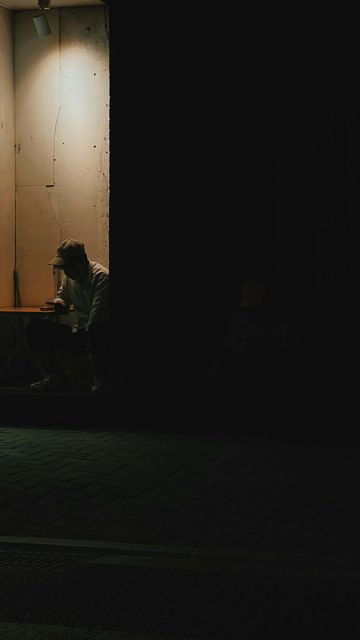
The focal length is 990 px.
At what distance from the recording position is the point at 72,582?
5071 mm

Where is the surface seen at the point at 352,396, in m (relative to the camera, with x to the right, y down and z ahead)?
(1.63, 0.72, 9.27)

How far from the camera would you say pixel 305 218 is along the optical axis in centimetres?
938

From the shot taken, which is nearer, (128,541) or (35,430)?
(128,541)

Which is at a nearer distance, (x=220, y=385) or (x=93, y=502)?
(x=93, y=502)

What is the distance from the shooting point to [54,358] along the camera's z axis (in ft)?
33.7

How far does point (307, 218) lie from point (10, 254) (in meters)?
3.94

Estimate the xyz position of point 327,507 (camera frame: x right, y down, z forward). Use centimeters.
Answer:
(96, 122, 643)

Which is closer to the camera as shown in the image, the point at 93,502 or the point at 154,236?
the point at 93,502

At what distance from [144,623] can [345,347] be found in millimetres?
5302

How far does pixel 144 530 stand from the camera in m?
6.02

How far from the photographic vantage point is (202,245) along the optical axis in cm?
941

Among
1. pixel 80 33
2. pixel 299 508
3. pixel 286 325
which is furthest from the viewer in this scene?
pixel 80 33

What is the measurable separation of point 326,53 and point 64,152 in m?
3.66

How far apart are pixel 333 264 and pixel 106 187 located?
3222 mm

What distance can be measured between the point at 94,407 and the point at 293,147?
10.3 feet

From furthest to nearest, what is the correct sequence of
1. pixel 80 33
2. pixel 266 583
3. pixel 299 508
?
pixel 80 33, pixel 299 508, pixel 266 583

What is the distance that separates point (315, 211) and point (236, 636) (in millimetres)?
5665

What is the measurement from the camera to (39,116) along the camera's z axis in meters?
11.6

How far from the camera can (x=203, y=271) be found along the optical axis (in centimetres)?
943

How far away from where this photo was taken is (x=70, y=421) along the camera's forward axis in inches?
376

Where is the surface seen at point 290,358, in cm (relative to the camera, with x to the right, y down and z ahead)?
(100, 34, 893)

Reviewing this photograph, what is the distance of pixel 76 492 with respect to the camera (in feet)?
22.6
